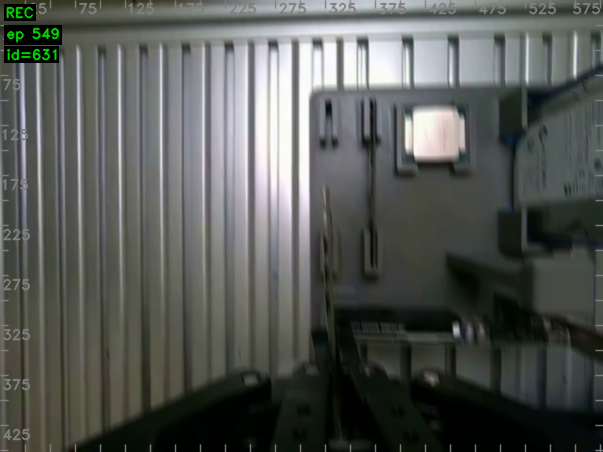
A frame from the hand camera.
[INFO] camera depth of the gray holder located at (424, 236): 31.9 cm.
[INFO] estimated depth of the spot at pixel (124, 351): 34.2 cm.
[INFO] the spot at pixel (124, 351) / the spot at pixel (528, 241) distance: 36.0 cm.
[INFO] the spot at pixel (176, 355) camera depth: 34.0 cm.
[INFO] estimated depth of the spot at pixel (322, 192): 32.3 cm.
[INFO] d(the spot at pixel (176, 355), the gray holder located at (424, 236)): 24.7 cm.
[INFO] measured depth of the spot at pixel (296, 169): 33.1 cm.
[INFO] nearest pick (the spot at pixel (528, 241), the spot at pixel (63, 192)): The spot at pixel (528, 241).
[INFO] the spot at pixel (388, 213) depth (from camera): 32.1 cm.
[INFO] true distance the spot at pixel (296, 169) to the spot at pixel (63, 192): 22.0 cm.
